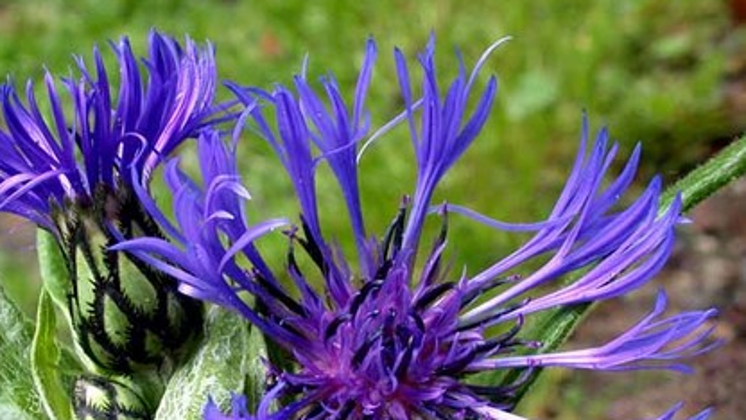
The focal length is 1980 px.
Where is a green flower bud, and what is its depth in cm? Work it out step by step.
Location: (122, 289)
Edges: (86, 203), (158, 374)
Apparent span = √((158 - 86)² + (374 - 203)²) = 186 px
Real span ≈ 1.9 cm
Depth = focal length · real span / apparent span = 1980 · 1.9 / 186 = 20.2 cm
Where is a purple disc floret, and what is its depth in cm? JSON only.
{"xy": [422, 322], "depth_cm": 20.2}
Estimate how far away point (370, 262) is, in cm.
21.0
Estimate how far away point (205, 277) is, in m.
0.189
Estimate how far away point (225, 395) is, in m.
0.193
